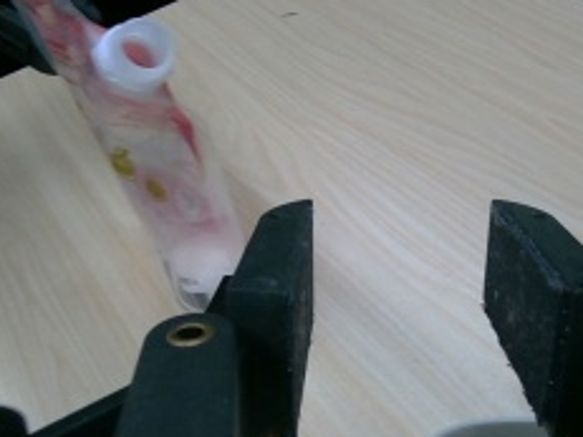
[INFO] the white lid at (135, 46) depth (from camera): 0.16 meters
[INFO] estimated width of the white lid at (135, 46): 0.02 meters
